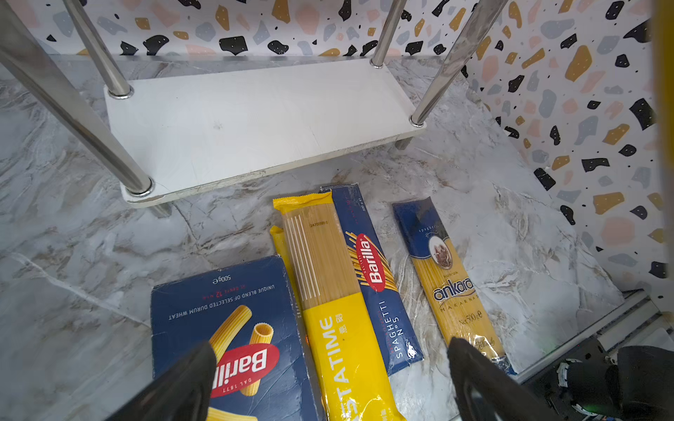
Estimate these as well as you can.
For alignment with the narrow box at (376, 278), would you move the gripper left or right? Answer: Right.
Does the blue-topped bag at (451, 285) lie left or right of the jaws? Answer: Right.
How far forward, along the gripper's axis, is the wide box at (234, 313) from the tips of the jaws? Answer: 12.2 centimetres.
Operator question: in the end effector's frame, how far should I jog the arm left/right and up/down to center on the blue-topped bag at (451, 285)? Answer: 18.8 centimetres to the right and 16.9 centimetres down.
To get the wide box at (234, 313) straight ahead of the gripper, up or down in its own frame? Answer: Down.
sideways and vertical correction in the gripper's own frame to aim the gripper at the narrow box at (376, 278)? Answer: 6.2 centimetres to the right and 13.6 centimetres down.
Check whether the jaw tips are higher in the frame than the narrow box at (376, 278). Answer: No.
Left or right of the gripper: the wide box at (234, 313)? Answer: Left.
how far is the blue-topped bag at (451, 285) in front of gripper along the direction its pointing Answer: 22.7 centimetres.
